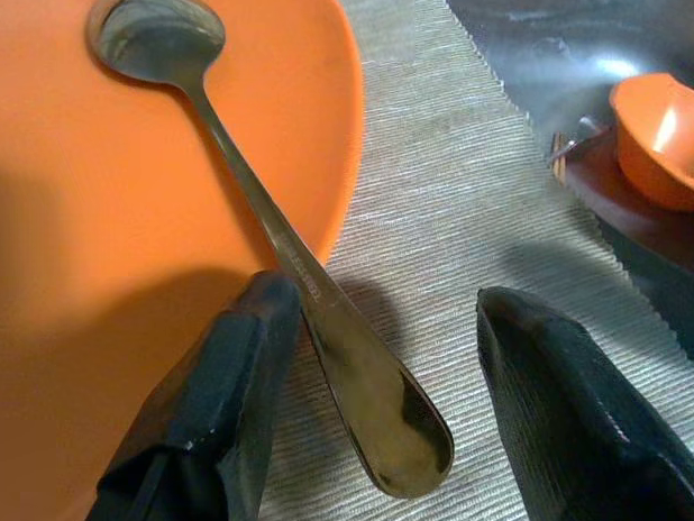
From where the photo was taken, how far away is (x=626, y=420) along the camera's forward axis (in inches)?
2.38

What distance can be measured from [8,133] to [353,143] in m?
0.106

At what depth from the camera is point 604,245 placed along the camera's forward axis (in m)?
0.157

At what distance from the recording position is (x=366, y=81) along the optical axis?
0.590ft

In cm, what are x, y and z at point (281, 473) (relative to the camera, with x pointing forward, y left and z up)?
(10.7, 1.6, -5.0)

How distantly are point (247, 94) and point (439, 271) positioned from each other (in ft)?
0.295

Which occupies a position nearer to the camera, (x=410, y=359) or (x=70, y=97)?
(x=410, y=359)

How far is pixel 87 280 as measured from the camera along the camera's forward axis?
119 mm

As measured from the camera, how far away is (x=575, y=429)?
0.207 ft

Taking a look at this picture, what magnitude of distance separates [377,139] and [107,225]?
0.308ft

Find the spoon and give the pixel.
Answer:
[276,230]

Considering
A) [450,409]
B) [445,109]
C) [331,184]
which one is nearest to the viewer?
[450,409]

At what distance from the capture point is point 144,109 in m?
0.149

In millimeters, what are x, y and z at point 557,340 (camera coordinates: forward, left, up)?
(73, -34, -13)

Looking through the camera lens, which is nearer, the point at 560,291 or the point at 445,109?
the point at 560,291

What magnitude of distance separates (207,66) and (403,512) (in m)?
0.152

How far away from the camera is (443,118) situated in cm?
17.6

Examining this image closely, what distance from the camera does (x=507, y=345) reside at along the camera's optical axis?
8.5 centimetres
